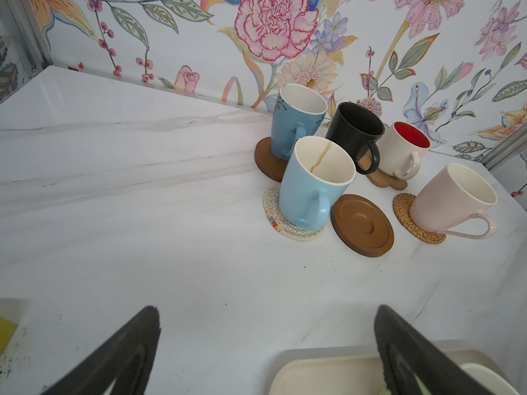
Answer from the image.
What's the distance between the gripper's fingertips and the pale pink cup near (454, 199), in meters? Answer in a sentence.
From the end effector fingertips to the pale pink cup near (454, 199) it is 0.378 m.

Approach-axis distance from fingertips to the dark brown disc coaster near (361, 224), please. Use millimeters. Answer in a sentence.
Moving straight along its axis, the tool tip reaches the level of the dark brown disc coaster near (361, 224) after 249 mm.

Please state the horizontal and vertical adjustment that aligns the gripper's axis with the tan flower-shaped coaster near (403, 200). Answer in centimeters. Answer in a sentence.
Aligning the claw with the tan flower-shaped coaster near (403, 200) in gripper coordinates takes 27.4 cm to the right and 12.6 cm down.

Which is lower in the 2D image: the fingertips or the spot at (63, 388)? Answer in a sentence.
In the 2D image, the spot at (63, 388) appears lower than the fingertips.

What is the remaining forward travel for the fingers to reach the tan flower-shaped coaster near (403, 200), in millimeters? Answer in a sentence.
Counting only the direction the gripper points, the tan flower-shaped coaster near (403, 200) is ahead of the jaw tips by 330 mm.

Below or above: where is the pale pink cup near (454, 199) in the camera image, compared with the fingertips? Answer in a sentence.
In the camera image, the pale pink cup near (454, 199) is above the fingertips.

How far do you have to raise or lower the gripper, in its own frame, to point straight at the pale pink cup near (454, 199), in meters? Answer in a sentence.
For the arm to point straight at the pale pink cup near (454, 199), its up/down shift in the gripper frame is 0.073 m down.

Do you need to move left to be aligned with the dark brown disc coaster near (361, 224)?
No.

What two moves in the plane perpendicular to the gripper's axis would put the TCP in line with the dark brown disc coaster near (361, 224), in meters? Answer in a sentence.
The alignment correction needed for the dark brown disc coaster near (361, 224) in the gripper's own frame is 0.158 m to the right and 0.123 m down.

